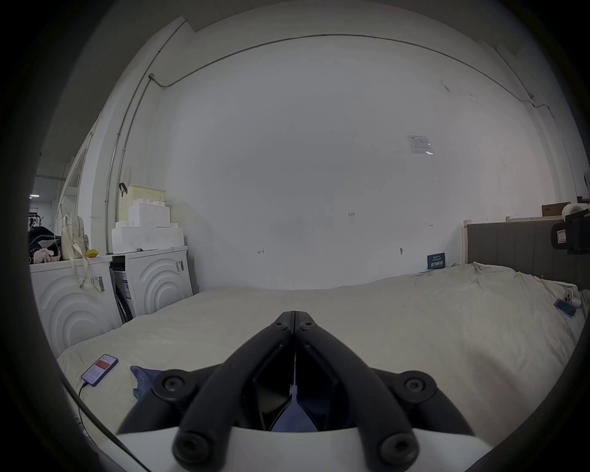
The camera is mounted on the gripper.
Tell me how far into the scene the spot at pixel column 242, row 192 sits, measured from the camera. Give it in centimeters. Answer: 124cm
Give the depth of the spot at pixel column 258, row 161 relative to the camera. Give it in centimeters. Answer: 122cm
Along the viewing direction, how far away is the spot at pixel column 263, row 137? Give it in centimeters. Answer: 121cm
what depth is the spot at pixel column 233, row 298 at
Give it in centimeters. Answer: 97cm
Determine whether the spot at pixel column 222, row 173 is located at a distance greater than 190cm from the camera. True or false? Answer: false
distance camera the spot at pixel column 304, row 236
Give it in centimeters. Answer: 118cm
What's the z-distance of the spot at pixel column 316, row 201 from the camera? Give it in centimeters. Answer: 116cm
